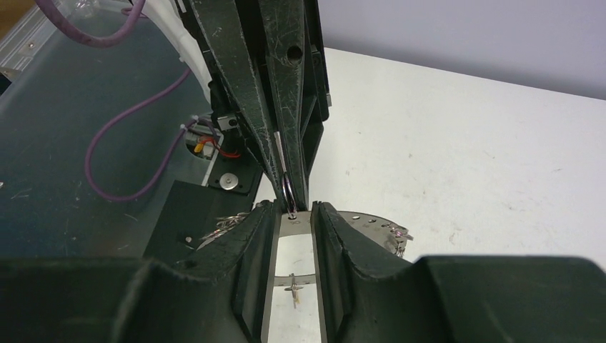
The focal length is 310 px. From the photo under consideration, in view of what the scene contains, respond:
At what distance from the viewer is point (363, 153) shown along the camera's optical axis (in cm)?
54.6

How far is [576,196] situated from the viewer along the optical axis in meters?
0.528

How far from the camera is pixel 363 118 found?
58.0 cm

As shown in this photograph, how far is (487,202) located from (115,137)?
2.105 ft

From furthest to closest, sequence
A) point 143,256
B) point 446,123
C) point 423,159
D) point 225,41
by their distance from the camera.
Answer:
point 446,123, point 423,159, point 143,256, point 225,41

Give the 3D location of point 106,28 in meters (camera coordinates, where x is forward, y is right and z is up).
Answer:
(0.651, -0.414, 0.303)

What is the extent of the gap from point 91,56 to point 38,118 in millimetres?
159

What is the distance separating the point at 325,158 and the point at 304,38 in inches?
15.26

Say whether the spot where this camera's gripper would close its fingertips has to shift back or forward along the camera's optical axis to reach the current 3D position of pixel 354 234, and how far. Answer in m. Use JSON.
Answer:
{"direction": "back", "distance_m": 0.049}

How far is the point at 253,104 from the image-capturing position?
156mm

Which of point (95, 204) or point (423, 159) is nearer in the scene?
point (95, 204)

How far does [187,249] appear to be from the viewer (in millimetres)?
451

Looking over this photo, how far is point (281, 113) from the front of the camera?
0.508 feet

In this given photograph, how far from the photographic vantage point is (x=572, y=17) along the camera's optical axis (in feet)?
1.714

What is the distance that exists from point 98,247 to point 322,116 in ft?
1.368

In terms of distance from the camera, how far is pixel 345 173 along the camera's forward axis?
52.5 centimetres

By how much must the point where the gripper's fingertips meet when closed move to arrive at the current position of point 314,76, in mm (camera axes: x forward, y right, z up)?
(35, 11, 74)

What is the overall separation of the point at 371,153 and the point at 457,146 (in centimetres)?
16.1

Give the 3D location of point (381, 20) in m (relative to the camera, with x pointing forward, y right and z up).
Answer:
(0.599, 0.156, 0.293)

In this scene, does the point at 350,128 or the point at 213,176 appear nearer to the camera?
the point at 213,176

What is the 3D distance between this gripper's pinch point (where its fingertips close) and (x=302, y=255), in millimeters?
328

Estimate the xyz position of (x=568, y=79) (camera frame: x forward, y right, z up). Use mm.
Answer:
(630, 550, 188)

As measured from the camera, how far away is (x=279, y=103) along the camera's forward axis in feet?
0.509

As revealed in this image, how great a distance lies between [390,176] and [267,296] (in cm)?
44.3

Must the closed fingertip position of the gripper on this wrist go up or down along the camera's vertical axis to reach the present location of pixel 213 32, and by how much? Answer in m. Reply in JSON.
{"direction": "up", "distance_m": 0.086}

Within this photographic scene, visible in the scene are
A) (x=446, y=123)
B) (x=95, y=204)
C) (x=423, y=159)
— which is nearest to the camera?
(x=95, y=204)
